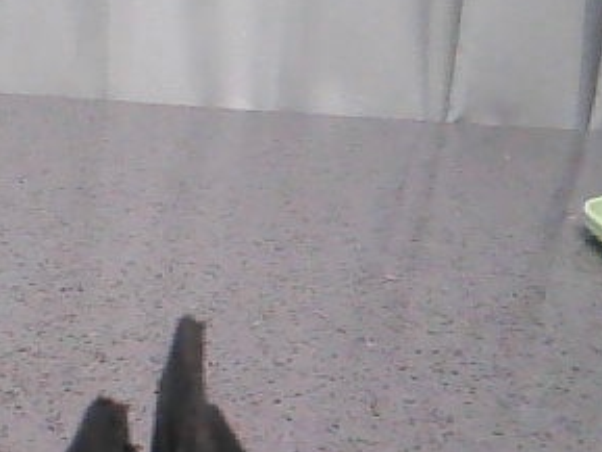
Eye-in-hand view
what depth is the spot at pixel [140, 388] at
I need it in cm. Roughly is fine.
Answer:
The estimated depth of the spot at pixel [140, 388] from the camera is 34 cm.
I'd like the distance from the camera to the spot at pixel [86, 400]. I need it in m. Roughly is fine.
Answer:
The estimated depth of the spot at pixel [86, 400] from the camera is 0.33 m.
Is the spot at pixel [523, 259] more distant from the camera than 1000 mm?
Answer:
no
